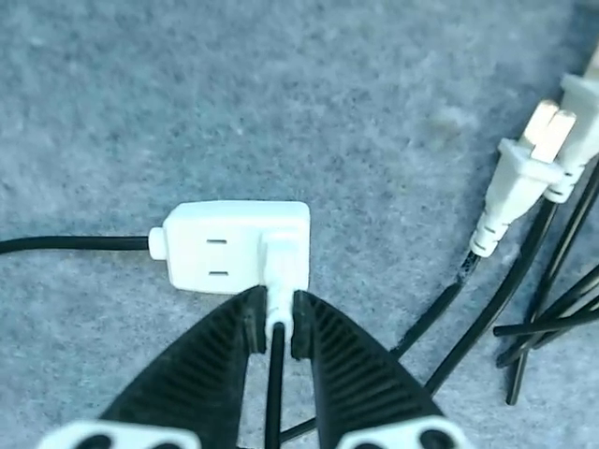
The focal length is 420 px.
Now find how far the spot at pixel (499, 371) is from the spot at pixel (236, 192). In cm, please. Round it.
14 cm.

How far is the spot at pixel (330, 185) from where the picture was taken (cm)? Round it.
16 cm.

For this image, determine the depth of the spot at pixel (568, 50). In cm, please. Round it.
14 cm.

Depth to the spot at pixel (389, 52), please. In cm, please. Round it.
14 cm.

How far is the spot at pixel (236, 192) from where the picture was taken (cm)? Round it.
16 cm.

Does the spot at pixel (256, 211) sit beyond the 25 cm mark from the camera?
Nope.

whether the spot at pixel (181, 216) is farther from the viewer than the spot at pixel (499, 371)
Nope.

